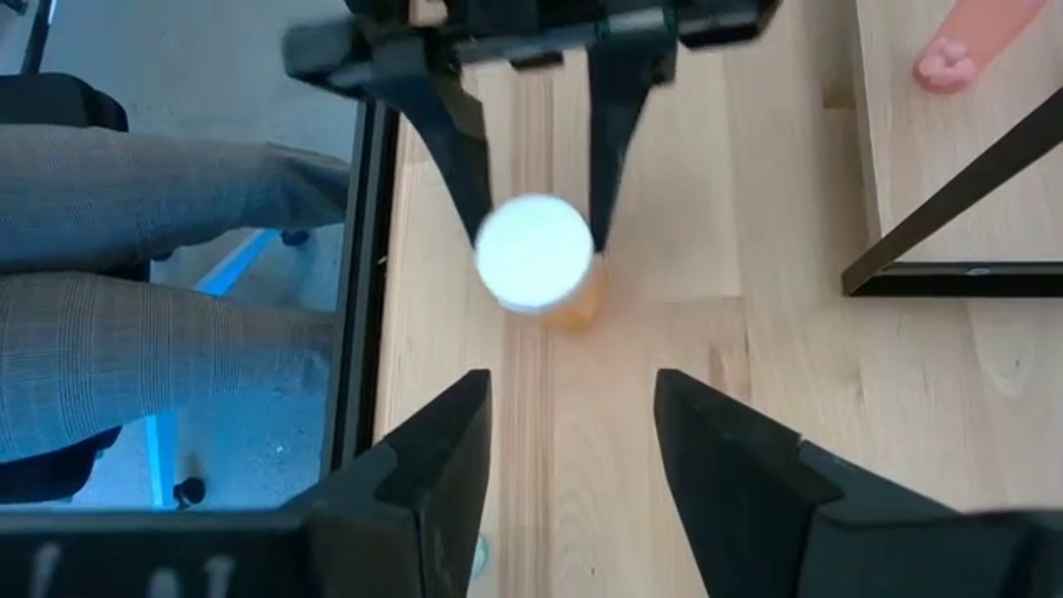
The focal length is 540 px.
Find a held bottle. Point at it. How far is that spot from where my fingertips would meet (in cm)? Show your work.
Where the fingertips would meet: at (578, 393), depth ~ 10.9 cm
Held bottle: at (535, 254), depth ~ 20.1 cm
Forward = object depth - fingertip depth = 20.1 - 10.9 = 9.2 cm
Right of the fingertips ~ -0.7 cm
Down from the fingertips ~ -3.6 cm
Distance = sqrt(forward**2 + right**2 + down**2) = sqrt(9.2**2 + (-0.7)**2 + (-3.6)**2) = 9.9 cm
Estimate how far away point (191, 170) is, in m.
0.708
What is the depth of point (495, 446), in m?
0.272
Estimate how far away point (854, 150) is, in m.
0.267
